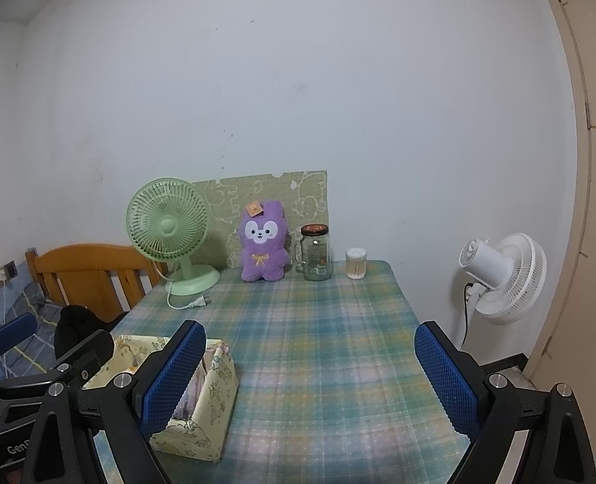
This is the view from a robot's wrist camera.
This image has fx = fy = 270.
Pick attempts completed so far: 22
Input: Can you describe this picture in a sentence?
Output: A table with a plaid cloth stands against a pale wall, holding a green fan, a purple plush toy, a glass jar, a small white-lidded container and a floral fabric box, with a white fan off to the right and dark gripper fingers in the foreground.
Input: Quick check: how far is the spot at pixel <349, 68> from the box near <207, 407>? Report lengths in centimeters.
Output: About 81.9 cm
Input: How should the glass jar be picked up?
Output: Grip it gently but firmly around the body and keep it upright, since glass can break.
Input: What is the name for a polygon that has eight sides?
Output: A polygon with eight sides is called an octagon.
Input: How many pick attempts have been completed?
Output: 22 pick attempts have been completed.
